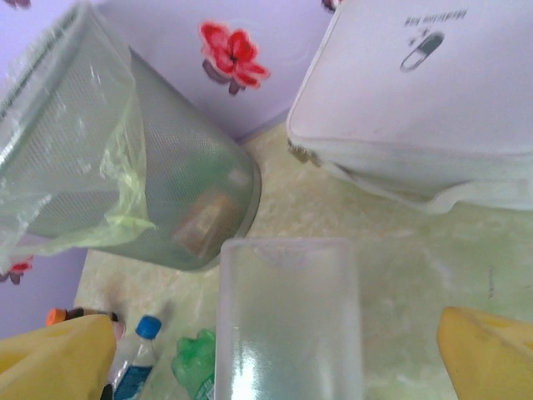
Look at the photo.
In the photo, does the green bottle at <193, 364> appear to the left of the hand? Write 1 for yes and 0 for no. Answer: 1
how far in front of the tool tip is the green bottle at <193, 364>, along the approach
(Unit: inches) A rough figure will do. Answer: Looks like 7 inches.
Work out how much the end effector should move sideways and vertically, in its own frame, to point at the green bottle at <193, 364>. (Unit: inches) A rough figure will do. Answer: You'd move 3 inches left and 9 inches down.
